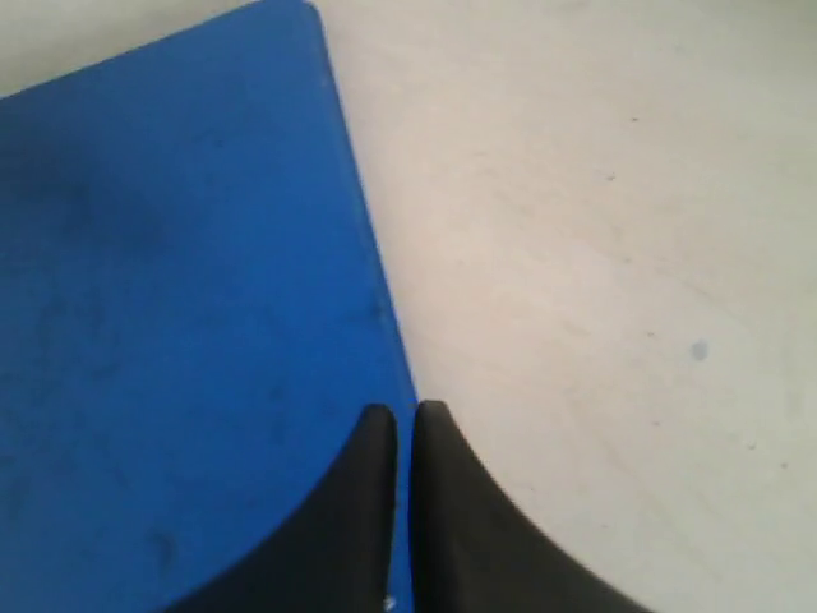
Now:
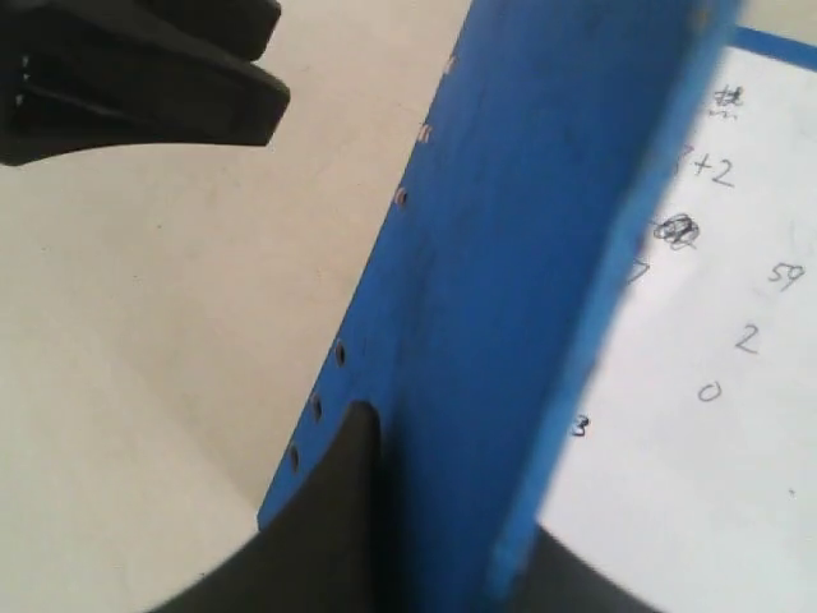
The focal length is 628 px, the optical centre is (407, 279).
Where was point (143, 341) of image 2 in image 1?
out of view
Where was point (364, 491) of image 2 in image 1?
on the gripper
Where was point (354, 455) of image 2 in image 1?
on the gripper
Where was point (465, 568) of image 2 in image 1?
on the gripper
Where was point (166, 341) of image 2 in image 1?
out of view
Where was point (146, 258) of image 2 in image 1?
out of view
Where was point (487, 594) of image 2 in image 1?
on the gripper
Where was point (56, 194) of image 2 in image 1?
out of view
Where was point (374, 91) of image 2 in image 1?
out of view
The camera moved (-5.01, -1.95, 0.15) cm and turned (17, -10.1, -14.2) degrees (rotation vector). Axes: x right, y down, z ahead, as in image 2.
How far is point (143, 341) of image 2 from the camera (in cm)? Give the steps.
Same point in image 1: out of view, so can't triangulate
Estimated depth ≈ 26.4 cm
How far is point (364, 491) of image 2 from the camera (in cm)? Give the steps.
Same point in image 1: it moves with the camera, so can't triangulate
Estimated depth ≈ 8.5 cm
